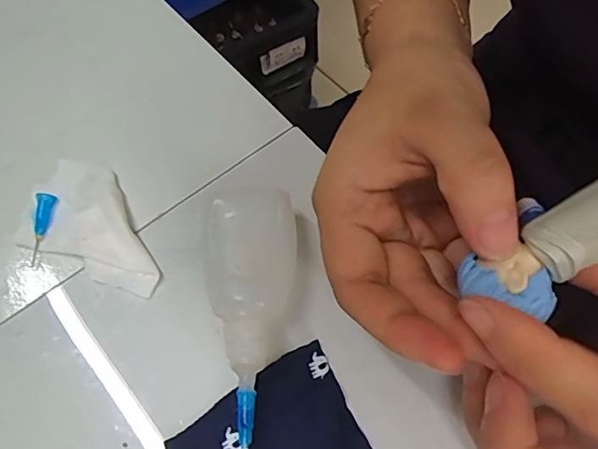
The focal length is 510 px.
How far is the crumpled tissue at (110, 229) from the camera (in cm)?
20.6
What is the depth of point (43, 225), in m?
0.20
